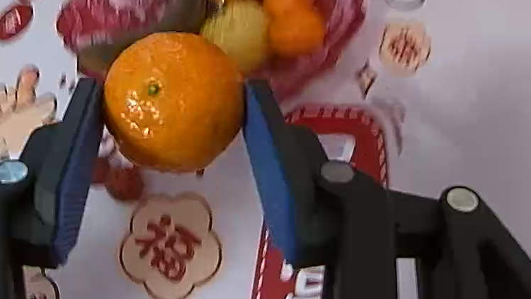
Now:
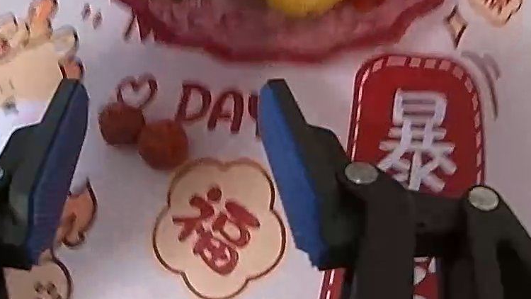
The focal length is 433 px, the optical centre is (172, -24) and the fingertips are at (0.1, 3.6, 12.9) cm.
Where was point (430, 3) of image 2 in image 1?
[326, 68]
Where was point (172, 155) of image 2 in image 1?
[131, 193]
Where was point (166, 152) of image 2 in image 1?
[126, 190]
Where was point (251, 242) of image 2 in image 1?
[195, 256]
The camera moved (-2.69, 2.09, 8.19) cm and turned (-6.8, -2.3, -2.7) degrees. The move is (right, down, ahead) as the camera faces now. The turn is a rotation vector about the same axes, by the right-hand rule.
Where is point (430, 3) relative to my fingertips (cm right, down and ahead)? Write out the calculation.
Match in image 1: (326, 68)
Lens distortion: too large to triangulate
Estimated depth ~ 21.2 cm
Right of the camera ~ 14.5 cm
Down from the camera ~ 1.5 cm
Offset = (right, down, depth) - fingertips = (14.5, 1.5, 21.2) - (0.1, 3.6, 12.9) = (14.4, -2.1, 8.3) cm
Would closing now pinch that exact spot? no
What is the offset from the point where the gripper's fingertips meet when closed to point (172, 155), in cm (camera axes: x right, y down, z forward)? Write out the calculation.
Match in image 1: (131, 193)
Lens distortion: too large to triangulate
Estimated depth ~ 24.6 cm
Right of the camera ~ 0.0 cm
Down from the camera ~ 10.8 cm
Offset = (right, down, depth) - fingertips = (0.0, 10.8, 24.6) - (0.1, 3.6, 12.9) = (-0.1, 7.2, 11.7) cm
Would closing now pinch that exact spot? no
